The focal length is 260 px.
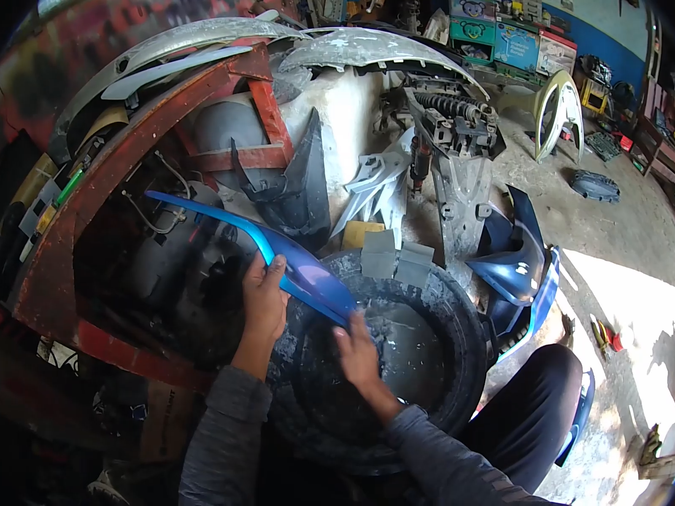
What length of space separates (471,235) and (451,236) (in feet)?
0.202

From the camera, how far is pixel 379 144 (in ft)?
3.771

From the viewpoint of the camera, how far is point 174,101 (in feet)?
1.157

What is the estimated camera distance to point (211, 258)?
92.0cm

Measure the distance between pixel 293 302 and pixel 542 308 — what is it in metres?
0.700

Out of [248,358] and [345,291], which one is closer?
[248,358]

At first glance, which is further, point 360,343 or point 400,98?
point 400,98

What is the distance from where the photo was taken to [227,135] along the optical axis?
86.0 cm

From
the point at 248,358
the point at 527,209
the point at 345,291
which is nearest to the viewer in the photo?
the point at 248,358

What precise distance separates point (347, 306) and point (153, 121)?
514mm

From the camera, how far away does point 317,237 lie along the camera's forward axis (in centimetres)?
89.2

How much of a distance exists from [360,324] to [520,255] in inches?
19.81

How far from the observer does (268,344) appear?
12.69 inches

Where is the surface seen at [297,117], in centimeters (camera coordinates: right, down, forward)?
(-12.8, -43.0, 74.0)

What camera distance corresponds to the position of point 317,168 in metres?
0.752

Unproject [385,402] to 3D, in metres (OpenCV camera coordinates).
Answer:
(0.078, 0.241, 0.364)

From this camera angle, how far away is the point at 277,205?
0.816 metres

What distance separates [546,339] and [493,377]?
0.770ft

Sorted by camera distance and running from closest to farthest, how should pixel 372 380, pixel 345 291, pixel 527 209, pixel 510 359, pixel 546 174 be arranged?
pixel 372 380 < pixel 345 291 < pixel 510 359 < pixel 527 209 < pixel 546 174

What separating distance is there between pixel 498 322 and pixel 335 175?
2.413ft

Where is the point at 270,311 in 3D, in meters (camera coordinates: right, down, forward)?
(-0.087, 0.075, 0.326)

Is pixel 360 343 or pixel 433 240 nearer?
pixel 360 343

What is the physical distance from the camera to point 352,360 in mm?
424
